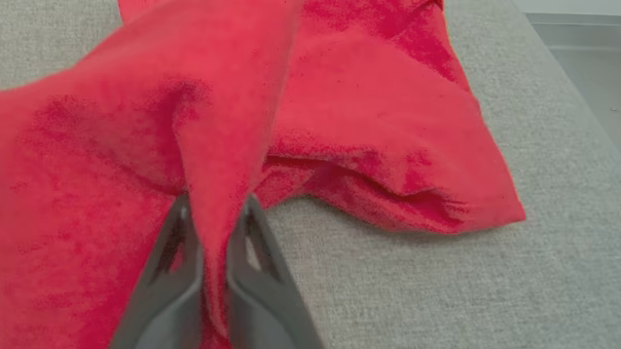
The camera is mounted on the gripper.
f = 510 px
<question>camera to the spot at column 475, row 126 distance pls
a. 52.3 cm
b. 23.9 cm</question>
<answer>b</answer>
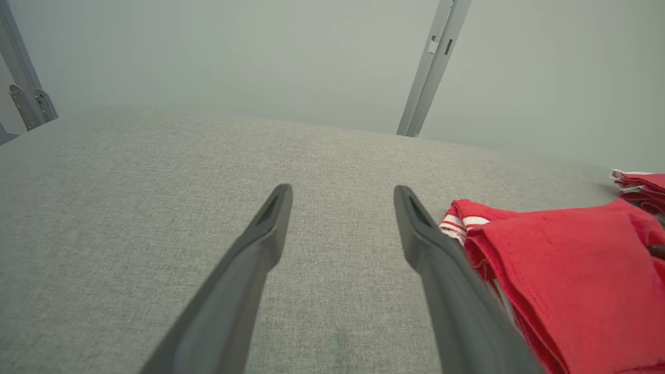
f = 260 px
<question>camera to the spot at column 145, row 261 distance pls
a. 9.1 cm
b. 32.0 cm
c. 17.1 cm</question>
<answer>c</answer>
